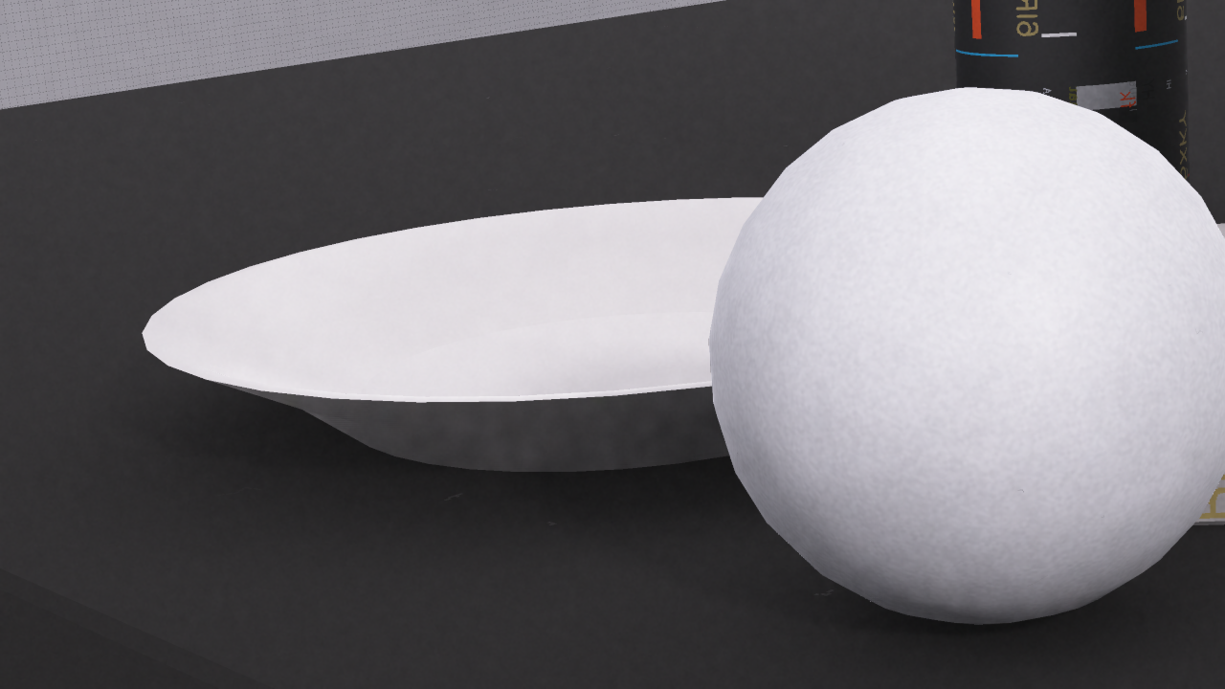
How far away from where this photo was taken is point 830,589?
0.957 feet

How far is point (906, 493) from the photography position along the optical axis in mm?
246

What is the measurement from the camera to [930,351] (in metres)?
0.241

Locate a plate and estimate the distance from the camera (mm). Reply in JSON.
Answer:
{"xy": [485, 336], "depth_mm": 441}

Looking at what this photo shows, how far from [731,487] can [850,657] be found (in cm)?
7.5

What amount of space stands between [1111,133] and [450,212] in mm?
376

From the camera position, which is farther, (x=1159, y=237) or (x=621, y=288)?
(x=621, y=288)

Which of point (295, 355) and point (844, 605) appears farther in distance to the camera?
point (295, 355)

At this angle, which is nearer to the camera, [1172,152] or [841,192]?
[841,192]

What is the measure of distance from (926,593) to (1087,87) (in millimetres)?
230

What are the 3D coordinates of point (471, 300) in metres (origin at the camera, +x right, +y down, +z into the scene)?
(-0.029, -0.009, 0.452)

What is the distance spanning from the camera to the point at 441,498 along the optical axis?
13.67 inches

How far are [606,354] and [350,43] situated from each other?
291.7 centimetres

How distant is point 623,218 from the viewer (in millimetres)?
476

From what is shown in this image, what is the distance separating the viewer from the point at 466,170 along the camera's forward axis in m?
0.697

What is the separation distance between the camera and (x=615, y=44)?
1078 millimetres

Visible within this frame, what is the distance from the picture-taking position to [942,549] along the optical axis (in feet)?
0.817

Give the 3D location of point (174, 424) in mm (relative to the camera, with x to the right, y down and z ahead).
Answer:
(-82, 15, 407)
